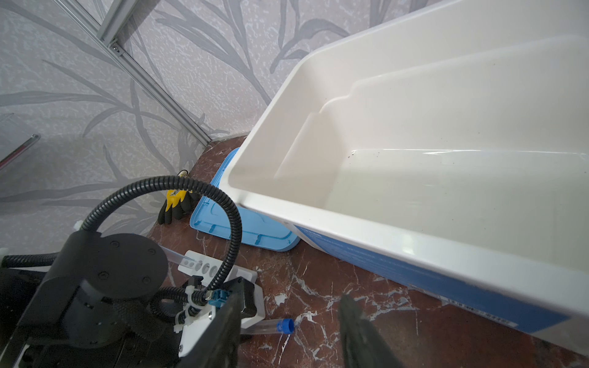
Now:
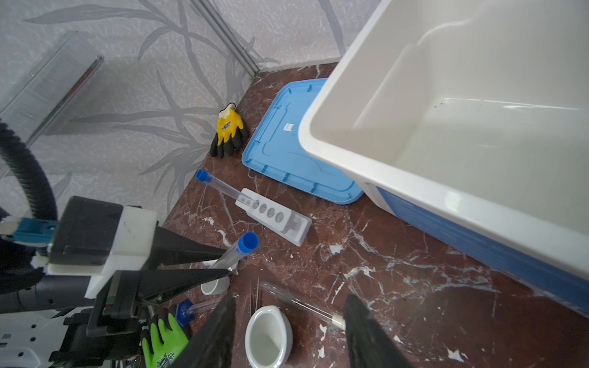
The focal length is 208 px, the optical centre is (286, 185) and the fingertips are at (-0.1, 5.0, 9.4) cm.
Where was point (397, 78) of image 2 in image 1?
[308, 137]
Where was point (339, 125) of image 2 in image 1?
[259, 176]
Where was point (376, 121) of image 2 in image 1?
[297, 171]
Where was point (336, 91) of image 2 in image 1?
[251, 149]
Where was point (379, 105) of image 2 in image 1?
[296, 158]
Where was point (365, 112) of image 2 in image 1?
[283, 164]
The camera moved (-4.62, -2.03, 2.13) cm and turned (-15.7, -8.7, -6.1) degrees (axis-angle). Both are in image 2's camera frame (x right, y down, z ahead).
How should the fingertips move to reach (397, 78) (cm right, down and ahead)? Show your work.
Match in image 1: (308, 137)
Lens distortion: small
Without the rotation = (308, 137) rotated by (15.7, 8.7, 6.1) degrees = (354, 73)
Disparity in x = 354 - 397 = -43 px
Pixels from centre = 354 - 286 = 68 px
Depth = (focal length * move right - pixels from centre * move ahead) / disparity = (208 * (-4.62) - 68 * 2.13) / (-43) = (-960.96 - 144.84) / (-43) = -1105.8 / (-43) = 25.7 cm
Right of the camera ~ 13.7 cm
Down from the camera ~ -12.4 cm
From the fingertips = (right, down, depth) - fingertips = (13.7, -12.4, 25.7) - (-0.1, 5.0, 9.4) = (13.8, -17.4, 16.3) cm
Between the fingers? no
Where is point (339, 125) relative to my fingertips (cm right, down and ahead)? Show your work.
Match in image 1: (259, 176)
Lens distortion: small
Without the rotation = (259, 176) rotated by (15.7, 8.7, 6.1) degrees = (295, 116)
Disparity in x = 295 - 339 = -44 px
Pixels from centre = 295 - 286 = 9 px
Depth = (focal length * move right - pixels from centre * move ahead) / disparity = (208 * (-4.62) - 9 * 2.13) / (-44) = (-960.96 - 19.17) / (-44) = -980.13 / (-44) = 22.3 cm
Right of the camera ~ 5.7 cm
Down from the camera ~ -6.0 cm
From the fingertips = (right, down, depth) - fingertips = (5.7, -6.0, 22.3) - (-0.1, 5.0, 9.4) = (5.8, -11.0, 12.9) cm
Between the fingers? no
